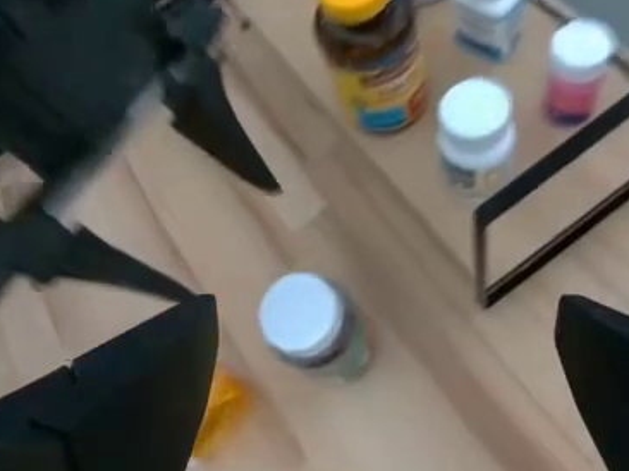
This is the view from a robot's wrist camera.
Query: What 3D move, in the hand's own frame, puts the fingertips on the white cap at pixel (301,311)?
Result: left by 0.035m / down by 0.119m / forward by 0.209m
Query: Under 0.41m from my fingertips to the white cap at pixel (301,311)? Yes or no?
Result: yes
